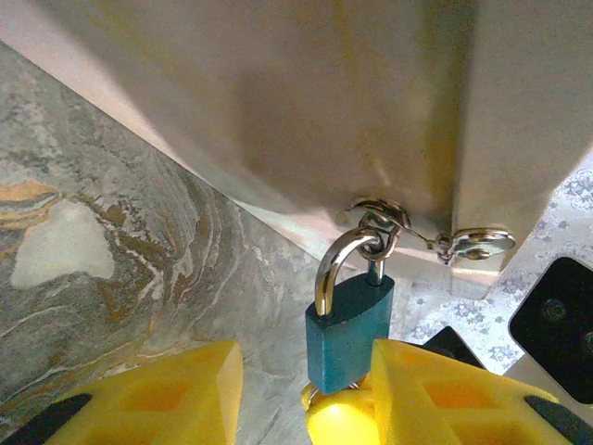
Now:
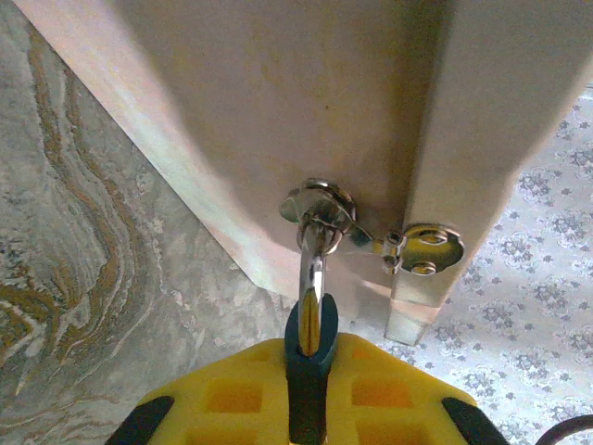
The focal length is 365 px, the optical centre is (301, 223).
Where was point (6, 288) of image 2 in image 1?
[132, 240]
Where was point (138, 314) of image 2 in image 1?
[229, 267]
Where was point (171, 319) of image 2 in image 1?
[255, 273]
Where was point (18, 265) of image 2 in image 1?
[139, 220]
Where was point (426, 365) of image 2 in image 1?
[496, 320]
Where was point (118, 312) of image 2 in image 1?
[213, 265]
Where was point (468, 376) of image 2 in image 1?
hidden
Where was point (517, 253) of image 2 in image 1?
[584, 193]
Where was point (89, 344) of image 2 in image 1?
[195, 292]
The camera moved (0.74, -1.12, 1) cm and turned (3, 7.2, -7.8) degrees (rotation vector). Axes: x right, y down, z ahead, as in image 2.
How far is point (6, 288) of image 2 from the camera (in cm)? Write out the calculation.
In image 1: (132, 240)
Lens distortion: small
Without the rotation = (132, 240) rotated by (-3, -7.2, 7.8) degrees = (70, 233)
Disparity in x = 70 - 6 = 64 px
Pixels from centre = 70 - 301 = -231 px
Depth = (focal length * move right - pixels from centre * move ahead) / disparity = (365 * 0.74 - (-231) * 1) / 64 = (270.1 - (-231)) / 64 = 501.1 / 64 = 7.8 cm
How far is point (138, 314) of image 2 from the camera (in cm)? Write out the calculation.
In image 1: (229, 267)
Lens distortion: small
Without the rotation = (229, 267) rotated by (-3, -7.2, 7.8) degrees = (172, 275)
Disparity in y = 275 - 314 = -39 px
Pixels from centre = 275 - 223 = 52 px
Depth = (focal length * move down - pixels from centre * move ahead) / disparity = (365 * (-1.12) - 52 * 1) / (-39) = (-408.8 - 52) / (-39) = -460.8 / (-39) = 11.8 cm
